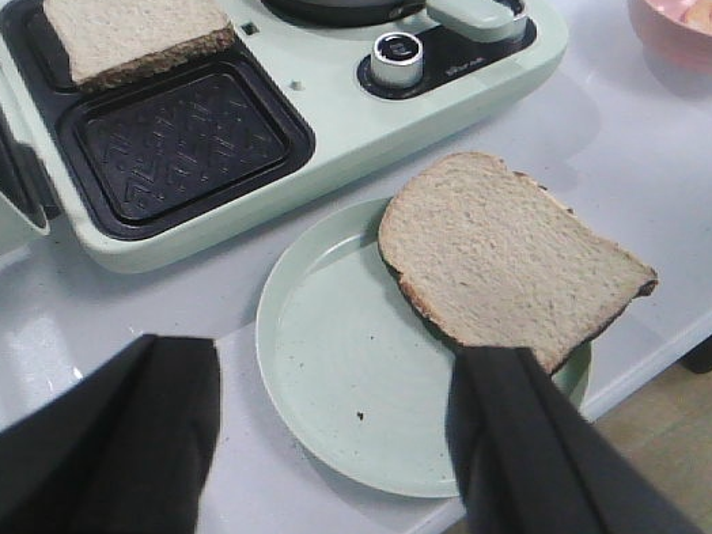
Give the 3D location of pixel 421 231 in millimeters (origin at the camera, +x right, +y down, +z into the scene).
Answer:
(39, -21, 397)

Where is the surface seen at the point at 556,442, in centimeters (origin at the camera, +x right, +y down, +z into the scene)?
(2.6, 2.3, 9.0)

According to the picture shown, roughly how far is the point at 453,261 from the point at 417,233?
2.7cm

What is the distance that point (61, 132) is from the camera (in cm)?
40.2

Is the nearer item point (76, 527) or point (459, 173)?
point (76, 527)

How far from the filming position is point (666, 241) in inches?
17.09

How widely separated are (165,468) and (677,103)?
0.516 metres

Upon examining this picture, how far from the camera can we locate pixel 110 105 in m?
0.417

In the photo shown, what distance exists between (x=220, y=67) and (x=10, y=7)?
6.58 inches

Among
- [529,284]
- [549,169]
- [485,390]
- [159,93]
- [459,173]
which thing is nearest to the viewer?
[485,390]

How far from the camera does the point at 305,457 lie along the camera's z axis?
35.6 cm

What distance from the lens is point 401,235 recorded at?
39.8 cm

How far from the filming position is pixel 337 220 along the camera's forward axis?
41.6cm

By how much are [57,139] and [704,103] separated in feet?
1.490

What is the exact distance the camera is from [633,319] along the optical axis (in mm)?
405

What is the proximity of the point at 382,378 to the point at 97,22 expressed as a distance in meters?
0.302

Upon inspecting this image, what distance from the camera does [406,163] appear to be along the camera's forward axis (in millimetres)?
465

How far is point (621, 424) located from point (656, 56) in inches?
33.81

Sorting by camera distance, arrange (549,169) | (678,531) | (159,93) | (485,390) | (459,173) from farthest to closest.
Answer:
(549,169) > (159,93) > (459,173) > (485,390) > (678,531)

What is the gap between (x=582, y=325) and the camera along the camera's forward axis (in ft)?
1.179

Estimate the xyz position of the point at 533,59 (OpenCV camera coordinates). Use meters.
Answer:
(0.117, -0.138, 0.440)

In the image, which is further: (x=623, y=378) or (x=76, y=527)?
(x=623, y=378)
